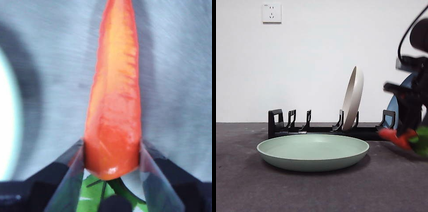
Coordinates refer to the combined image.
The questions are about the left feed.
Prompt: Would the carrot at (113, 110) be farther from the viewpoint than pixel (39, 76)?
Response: No

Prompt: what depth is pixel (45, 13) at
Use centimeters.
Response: 18.9 centimeters

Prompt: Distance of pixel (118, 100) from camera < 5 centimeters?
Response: No

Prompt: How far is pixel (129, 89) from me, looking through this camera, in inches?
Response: 5.1 inches

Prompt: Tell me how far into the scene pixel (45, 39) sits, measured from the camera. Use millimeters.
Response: 189 millimeters

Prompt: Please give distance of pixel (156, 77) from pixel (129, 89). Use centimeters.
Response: 4.5 centimeters

